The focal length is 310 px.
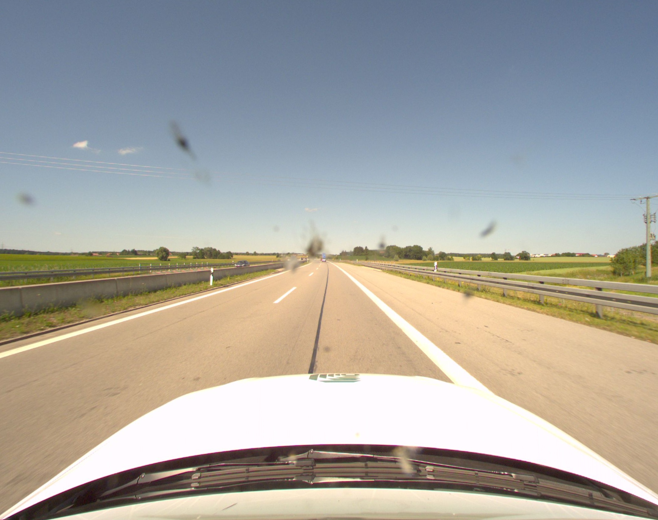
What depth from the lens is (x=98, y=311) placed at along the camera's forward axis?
30.5 ft

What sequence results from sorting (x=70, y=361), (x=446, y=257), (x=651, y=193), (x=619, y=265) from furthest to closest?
(x=619, y=265) → (x=651, y=193) → (x=446, y=257) → (x=70, y=361)

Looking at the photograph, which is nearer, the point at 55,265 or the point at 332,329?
the point at 332,329

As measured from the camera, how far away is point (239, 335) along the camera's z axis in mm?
6283

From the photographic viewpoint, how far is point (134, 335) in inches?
260

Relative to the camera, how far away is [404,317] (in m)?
7.70

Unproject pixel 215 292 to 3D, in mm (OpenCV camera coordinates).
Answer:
(-5583, 1571, 15207)

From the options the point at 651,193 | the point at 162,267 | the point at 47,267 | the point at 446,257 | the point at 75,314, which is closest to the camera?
the point at 75,314

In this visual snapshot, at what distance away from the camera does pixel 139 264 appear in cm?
3619

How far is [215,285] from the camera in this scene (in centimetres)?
1819

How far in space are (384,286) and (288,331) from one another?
10.3 metres

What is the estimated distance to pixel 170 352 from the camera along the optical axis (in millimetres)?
5240

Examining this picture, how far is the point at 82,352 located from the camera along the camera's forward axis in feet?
17.6

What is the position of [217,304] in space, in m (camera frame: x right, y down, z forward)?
(-3.94, 1.54, 10.93)

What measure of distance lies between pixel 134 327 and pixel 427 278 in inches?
713

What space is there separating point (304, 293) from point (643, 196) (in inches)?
2354

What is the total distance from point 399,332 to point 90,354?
5536 mm

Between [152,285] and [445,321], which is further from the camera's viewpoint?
[152,285]

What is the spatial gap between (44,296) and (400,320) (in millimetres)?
9836

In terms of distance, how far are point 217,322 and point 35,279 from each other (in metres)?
29.2

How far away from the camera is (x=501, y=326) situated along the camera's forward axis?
6680 mm

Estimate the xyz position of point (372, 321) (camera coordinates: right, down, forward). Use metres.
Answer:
(1.06, 1.46, 7.47)
